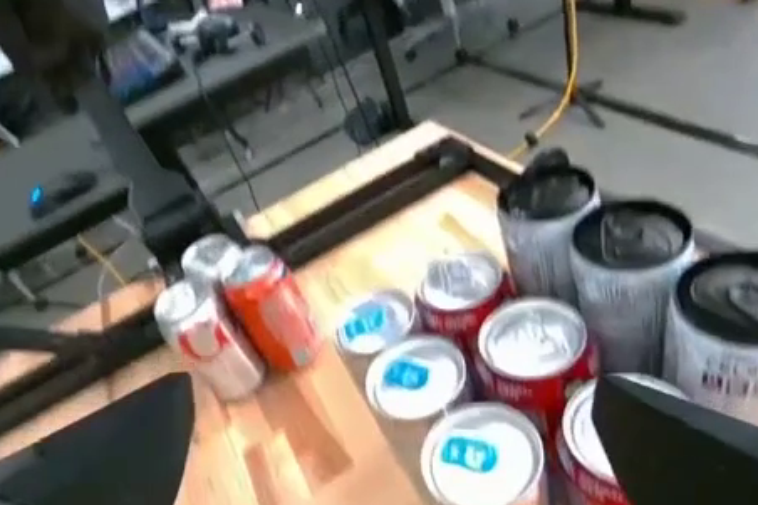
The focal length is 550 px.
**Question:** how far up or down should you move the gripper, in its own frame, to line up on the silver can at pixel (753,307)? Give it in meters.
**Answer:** Down: 0.023 m.

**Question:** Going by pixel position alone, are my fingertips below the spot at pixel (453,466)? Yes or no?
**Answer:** No.

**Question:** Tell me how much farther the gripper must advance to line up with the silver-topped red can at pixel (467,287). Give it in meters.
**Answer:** 0.213 m.

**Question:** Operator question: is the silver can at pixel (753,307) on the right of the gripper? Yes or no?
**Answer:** Yes.

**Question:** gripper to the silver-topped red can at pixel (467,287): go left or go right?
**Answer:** Right.

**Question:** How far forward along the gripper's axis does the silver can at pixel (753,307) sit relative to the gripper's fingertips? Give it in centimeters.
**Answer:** 10.7 cm.

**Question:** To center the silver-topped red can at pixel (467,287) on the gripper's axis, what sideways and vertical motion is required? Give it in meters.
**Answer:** Right: 0.056 m and down: 0.051 m.

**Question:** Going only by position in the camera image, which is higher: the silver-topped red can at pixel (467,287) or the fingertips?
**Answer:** The silver-topped red can at pixel (467,287).

